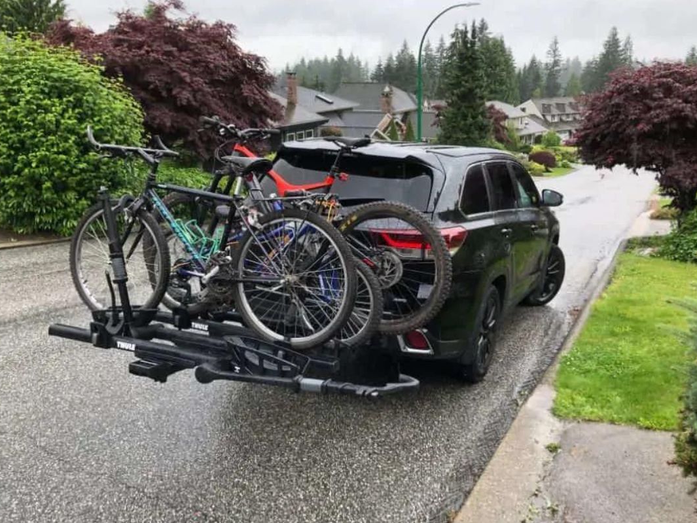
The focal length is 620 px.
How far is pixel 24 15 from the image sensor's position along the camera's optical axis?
39391 mm

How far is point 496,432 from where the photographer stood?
13.6 ft

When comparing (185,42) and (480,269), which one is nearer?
(480,269)

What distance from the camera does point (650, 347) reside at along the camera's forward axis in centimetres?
559

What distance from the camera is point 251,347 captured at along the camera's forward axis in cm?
348

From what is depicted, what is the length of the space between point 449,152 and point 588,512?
8.46ft

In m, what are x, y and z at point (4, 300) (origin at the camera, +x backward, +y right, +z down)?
(-6.77, -3.82, 0.44)

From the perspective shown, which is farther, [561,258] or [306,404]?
[561,258]

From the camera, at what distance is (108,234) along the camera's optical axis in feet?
12.7

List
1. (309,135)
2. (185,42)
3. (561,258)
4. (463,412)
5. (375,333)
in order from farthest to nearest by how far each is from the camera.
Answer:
(309,135) → (185,42) → (561,258) → (463,412) → (375,333)

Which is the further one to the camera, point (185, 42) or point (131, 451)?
point (185, 42)

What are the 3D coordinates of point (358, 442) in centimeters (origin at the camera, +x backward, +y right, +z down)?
(-392, 6, 115)

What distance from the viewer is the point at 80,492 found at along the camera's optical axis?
324cm

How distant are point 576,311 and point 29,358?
5723 millimetres

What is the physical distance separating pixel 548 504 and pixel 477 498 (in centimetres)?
36

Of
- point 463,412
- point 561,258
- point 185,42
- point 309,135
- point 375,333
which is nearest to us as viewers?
point 375,333

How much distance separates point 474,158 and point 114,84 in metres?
8.71

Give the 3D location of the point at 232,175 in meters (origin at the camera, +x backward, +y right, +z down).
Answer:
(-4.10, -0.77, -0.57)

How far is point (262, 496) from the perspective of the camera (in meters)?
3.29

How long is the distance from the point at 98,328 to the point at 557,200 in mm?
4653

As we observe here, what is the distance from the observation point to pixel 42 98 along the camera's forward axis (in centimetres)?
955

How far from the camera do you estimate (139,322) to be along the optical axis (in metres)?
3.87

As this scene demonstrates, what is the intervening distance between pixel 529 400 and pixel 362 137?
2.28m
